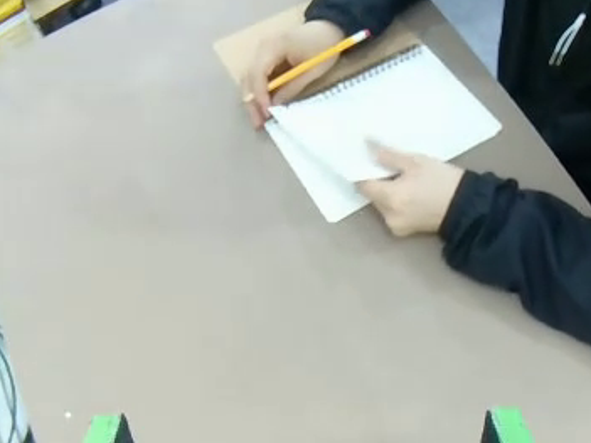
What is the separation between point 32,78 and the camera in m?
0.724

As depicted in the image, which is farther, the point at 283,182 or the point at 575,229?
the point at 283,182

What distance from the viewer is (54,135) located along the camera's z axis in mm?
677

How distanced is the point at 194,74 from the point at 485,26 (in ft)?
4.677

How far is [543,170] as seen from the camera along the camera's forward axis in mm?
594

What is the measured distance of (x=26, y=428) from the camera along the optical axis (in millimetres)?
660

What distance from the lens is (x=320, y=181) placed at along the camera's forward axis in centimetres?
61.1

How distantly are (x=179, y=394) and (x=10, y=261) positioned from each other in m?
0.245

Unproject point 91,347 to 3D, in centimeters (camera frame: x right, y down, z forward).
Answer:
(-19.7, 11.7, 55.7)

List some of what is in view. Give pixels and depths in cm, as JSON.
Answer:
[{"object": "paper", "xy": [394, 108], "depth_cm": 64.1}]

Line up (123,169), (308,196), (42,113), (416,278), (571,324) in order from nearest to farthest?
(571,324) < (416,278) < (308,196) < (123,169) < (42,113)

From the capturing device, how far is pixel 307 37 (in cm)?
62.8

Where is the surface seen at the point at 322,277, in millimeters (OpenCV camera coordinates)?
(25, 51, 565)

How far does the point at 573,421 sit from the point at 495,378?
3.23 inches

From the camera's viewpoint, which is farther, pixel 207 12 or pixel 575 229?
pixel 207 12

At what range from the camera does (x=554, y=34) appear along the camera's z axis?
56.5 centimetres

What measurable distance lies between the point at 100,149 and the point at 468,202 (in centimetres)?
40.1

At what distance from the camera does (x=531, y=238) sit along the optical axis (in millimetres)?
500
